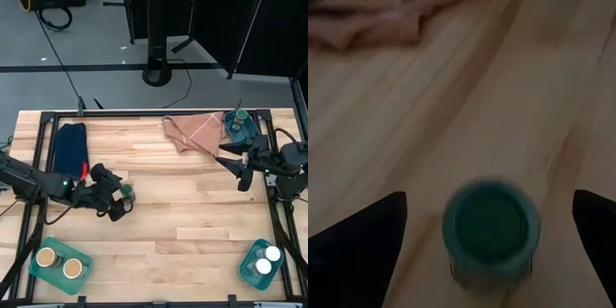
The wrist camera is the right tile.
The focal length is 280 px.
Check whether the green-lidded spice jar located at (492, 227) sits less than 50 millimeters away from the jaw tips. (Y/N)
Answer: Y
